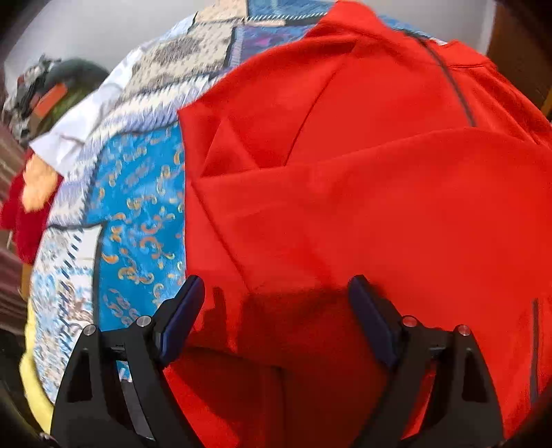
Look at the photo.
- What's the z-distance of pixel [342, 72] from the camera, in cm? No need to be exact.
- 14 cm
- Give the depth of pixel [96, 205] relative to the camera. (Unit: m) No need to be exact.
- 0.17 m
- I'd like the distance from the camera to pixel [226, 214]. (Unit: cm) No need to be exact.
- 14 cm
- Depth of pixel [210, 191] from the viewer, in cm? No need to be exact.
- 14 cm
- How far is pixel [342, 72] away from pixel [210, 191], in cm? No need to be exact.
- 15 cm
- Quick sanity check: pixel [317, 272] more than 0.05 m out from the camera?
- yes
